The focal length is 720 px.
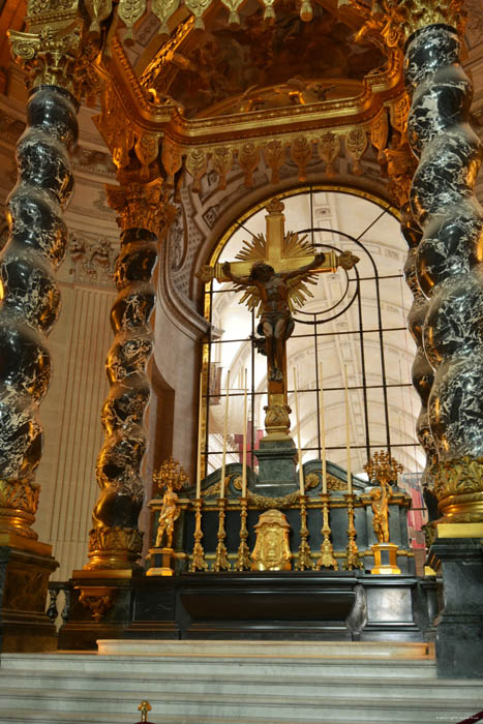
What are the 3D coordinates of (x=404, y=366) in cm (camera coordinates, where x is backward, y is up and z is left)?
(-1625, -10, -367)

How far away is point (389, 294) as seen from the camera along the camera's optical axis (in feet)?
52.9

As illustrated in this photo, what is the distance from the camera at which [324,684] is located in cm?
383

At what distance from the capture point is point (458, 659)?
3.97 m

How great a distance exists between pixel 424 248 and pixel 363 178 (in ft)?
35.1

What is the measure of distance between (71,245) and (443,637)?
9.34 m

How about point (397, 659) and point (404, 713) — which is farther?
point (397, 659)

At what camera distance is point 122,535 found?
23.9 feet

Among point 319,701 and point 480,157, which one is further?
point 480,157

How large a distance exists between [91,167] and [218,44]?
12.1 ft

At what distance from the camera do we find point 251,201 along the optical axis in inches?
616

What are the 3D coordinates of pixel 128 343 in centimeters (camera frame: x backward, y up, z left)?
(-816, 20, 127)

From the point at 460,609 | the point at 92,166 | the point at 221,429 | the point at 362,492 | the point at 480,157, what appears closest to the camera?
the point at 460,609

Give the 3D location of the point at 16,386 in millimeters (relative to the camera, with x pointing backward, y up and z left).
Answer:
(-5336, -179, 1662)

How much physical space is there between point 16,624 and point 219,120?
643 centimetres

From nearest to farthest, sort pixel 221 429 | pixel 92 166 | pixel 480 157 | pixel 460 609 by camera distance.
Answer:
pixel 460 609
pixel 480 157
pixel 92 166
pixel 221 429

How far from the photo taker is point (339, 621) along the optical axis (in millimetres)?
6523

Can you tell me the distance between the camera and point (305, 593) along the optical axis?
20.9ft

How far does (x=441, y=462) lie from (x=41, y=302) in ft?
10.6

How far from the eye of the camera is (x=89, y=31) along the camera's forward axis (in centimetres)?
681

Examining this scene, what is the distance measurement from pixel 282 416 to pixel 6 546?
364 centimetres

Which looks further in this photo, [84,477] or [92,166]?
[92,166]

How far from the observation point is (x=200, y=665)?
4289mm
